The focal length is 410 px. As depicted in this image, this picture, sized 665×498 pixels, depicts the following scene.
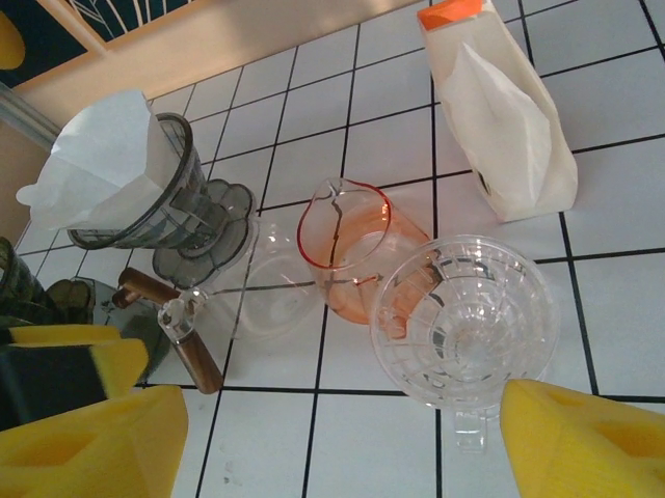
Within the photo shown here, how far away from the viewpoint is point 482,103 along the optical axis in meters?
0.286

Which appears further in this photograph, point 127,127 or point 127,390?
point 127,127

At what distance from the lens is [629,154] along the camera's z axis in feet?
1.061

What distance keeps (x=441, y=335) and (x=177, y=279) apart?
0.646 ft

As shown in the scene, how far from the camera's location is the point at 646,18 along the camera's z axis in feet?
1.240

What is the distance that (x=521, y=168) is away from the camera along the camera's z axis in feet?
0.979

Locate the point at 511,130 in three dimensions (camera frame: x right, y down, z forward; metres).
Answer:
(0.127, -0.087, 0.287)

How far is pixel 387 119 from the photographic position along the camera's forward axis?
1.503 ft

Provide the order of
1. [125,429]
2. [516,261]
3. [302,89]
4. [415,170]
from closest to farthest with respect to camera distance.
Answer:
[125,429]
[516,261]
[415,170]
[302,89]

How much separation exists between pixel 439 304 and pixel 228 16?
53.6cm

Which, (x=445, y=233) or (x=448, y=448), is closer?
(x=448, y=448)

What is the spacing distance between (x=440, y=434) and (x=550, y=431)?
0.236 meters

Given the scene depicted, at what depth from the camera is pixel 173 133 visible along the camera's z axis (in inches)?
10.04

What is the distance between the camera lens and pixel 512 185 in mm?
308

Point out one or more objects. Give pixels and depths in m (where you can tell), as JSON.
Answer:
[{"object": "wooden handle", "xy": [197, 363], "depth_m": 0.325}, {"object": "white packet", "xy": [505, 135], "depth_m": 0.290}, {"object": "grey dripper", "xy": [176, 213], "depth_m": 0.248}, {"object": "orange jug", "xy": [349, 260]}, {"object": "filter", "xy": [99, 166], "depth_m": 0.258}, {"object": "clear glass pot", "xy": [264, 302]}]

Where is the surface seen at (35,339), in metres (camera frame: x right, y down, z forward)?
(-0.183, 0.053, 0.250)

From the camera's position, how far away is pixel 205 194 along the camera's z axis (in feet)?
0.890

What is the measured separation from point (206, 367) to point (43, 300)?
0.147m
